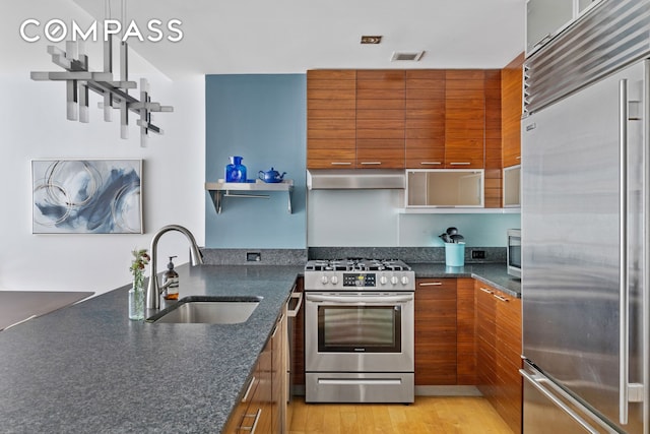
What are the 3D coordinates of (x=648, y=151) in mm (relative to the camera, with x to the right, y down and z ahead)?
(979, -197, 1359)

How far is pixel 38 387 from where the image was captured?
110cm

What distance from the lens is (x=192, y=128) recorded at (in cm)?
396

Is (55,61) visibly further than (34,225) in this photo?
No

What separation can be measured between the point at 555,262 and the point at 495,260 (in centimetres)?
206

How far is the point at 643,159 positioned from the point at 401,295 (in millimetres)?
2021

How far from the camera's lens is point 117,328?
166 centimetres

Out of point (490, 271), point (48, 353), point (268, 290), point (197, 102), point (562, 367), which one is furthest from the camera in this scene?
point (197, 102)

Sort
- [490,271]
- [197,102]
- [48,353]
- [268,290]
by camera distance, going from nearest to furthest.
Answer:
1. [48,353]
2. [268,290]
3. [490,271]
4. [197,102]

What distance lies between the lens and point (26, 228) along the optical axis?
13.2ft

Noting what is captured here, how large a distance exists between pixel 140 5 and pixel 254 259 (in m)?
2.04

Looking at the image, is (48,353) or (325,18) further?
(325,18)

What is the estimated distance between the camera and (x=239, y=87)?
12.4ft

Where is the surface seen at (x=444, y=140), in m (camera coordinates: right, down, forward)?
(0.97, -0.62, 3.64)

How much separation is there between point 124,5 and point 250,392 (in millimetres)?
2203

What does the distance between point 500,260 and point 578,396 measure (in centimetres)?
225

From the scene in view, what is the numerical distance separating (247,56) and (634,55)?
8.29 ft

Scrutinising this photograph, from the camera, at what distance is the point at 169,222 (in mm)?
3984

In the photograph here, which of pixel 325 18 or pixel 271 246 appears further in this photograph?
pixel 271 246

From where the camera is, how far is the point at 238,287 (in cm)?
261

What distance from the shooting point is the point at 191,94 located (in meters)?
3.95

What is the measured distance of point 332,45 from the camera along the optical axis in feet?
10.1

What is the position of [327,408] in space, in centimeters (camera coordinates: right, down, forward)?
(2, 135, 317)
